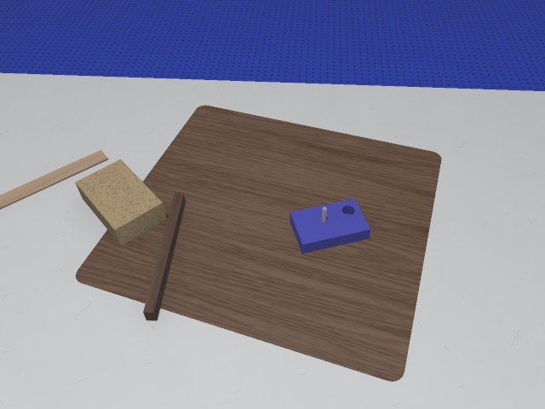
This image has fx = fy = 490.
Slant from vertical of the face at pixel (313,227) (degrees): 90
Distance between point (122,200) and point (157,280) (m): 0.125
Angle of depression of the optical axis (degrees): 48
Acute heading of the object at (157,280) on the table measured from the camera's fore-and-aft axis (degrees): 4
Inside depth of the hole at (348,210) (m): 0.015
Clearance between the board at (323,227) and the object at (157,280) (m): 0.142
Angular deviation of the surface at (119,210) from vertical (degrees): 90
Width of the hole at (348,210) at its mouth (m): 0.016
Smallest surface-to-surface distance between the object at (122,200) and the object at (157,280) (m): 0.007
